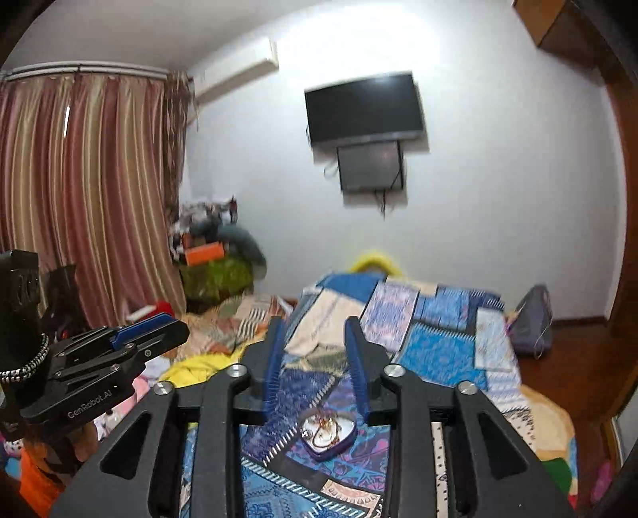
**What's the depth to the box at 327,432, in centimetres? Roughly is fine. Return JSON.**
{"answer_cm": 34}

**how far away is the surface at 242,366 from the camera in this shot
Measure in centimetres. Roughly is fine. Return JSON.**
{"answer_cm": 8}

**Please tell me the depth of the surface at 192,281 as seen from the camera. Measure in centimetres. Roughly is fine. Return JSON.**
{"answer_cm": 176}

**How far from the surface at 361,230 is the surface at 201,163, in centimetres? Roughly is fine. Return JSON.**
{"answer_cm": 159}

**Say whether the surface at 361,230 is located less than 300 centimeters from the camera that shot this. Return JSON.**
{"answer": true}

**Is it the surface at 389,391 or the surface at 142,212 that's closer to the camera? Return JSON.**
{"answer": "surface at 389,391"}

